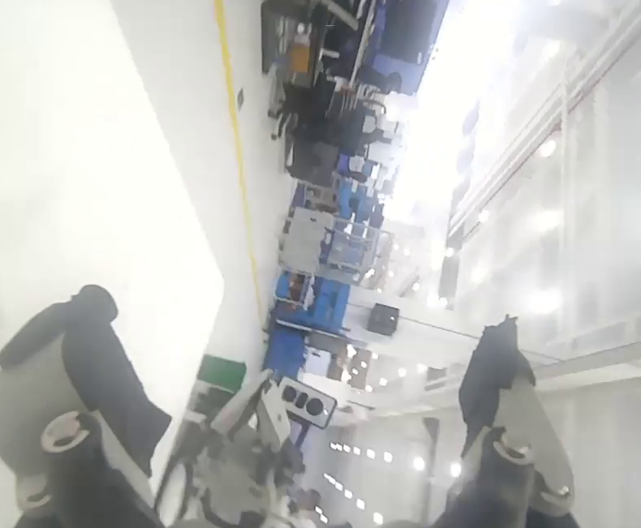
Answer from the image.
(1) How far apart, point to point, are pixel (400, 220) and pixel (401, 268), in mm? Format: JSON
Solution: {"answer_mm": 940}
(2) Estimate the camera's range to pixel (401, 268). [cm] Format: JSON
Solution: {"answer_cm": 740.9}
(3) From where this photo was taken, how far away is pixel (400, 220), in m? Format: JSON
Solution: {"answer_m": 7.427}
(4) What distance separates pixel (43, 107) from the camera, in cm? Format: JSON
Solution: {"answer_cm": 29.6}
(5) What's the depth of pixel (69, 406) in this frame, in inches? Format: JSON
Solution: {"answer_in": 3.1}
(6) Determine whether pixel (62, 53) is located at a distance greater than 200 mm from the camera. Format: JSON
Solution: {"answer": true}
